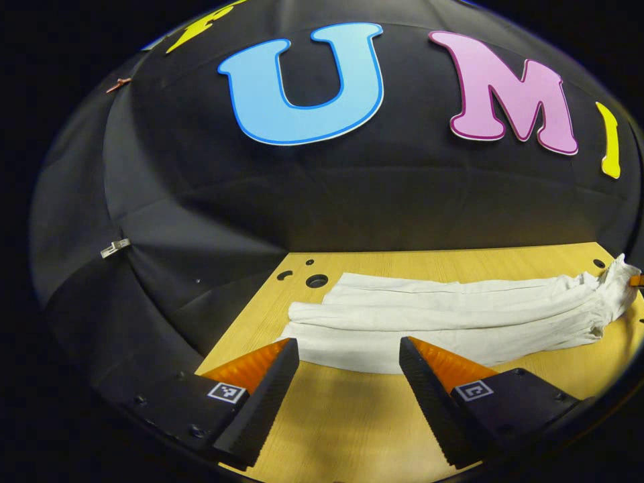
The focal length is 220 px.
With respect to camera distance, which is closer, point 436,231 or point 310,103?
point 310,103

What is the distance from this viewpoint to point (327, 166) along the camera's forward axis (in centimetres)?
39.1

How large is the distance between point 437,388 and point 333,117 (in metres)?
0.401

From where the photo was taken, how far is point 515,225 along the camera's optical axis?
35.9 centimetres

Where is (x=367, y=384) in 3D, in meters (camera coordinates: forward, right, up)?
(0.235, 0.056, -0.230)

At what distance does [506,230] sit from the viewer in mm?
378

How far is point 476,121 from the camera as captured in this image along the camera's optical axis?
24.3 cm

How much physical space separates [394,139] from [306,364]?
1.491 feet

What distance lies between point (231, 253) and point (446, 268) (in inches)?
23.40

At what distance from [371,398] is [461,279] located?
33.8cm

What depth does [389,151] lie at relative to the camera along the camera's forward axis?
0.340 metres

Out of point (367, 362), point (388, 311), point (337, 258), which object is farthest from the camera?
point (337, 258)

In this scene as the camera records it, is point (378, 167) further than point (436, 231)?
No

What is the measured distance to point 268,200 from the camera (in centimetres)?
48.9

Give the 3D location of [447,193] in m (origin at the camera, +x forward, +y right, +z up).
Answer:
(0.370, 0.249, 0.112)

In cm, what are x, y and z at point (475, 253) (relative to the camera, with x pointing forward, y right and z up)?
(45.4, 39.8, -3.6)

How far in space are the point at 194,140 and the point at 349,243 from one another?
0.492 metres

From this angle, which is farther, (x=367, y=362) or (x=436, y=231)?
(x=436, y=231)

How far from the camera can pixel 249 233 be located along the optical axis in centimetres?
59.1

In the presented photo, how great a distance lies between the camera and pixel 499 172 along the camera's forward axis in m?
0.292

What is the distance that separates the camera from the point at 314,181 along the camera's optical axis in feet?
1.395

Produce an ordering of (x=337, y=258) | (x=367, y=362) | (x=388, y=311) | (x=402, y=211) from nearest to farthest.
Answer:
(x=367, y=362)
(x=388, y=311)
(x=402, y=211)
(x=337, y=258)

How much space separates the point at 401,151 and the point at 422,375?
376 mm
